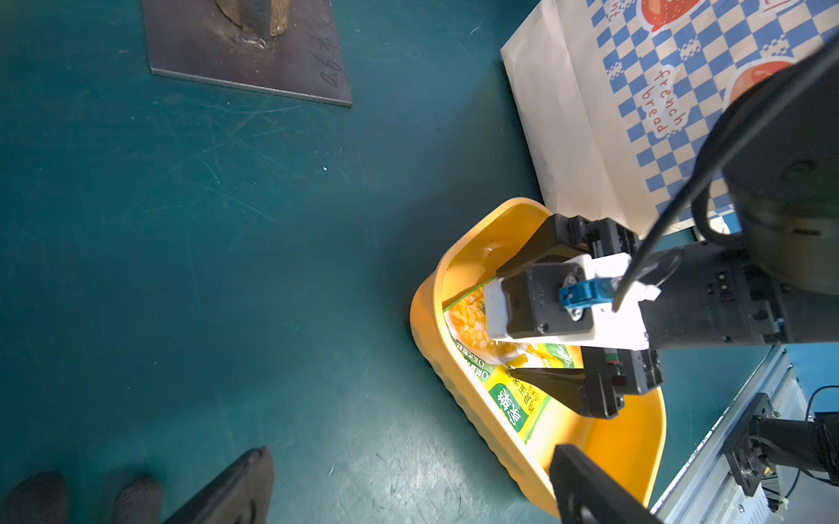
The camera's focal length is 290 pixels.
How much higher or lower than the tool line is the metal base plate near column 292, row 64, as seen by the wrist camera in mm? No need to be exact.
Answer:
Approximately 125 mm up.
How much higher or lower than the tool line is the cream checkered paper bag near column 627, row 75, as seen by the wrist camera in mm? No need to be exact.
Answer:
Approximately 122 mm up.
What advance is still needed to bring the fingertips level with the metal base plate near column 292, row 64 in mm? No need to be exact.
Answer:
225 mm in the pointing direction.
